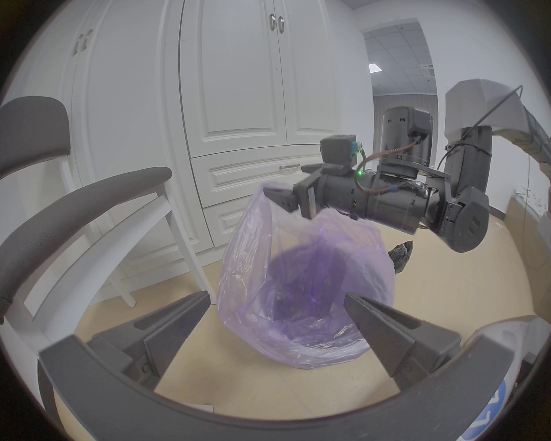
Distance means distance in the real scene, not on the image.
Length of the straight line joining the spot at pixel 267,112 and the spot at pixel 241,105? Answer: 110 millimeters
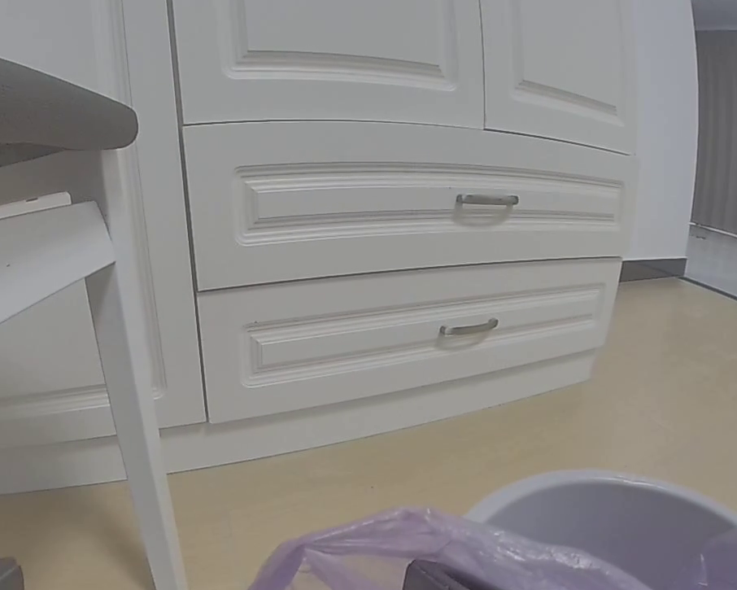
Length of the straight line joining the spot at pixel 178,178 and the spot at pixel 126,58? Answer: 138 millimeters
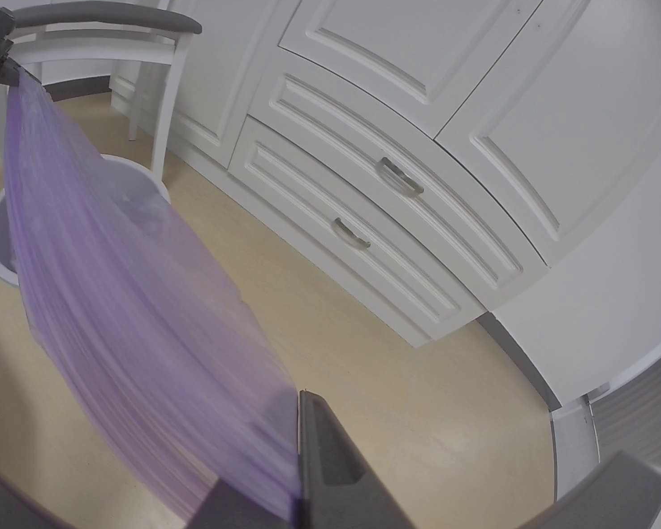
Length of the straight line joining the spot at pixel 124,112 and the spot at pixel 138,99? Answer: 280 millimeters
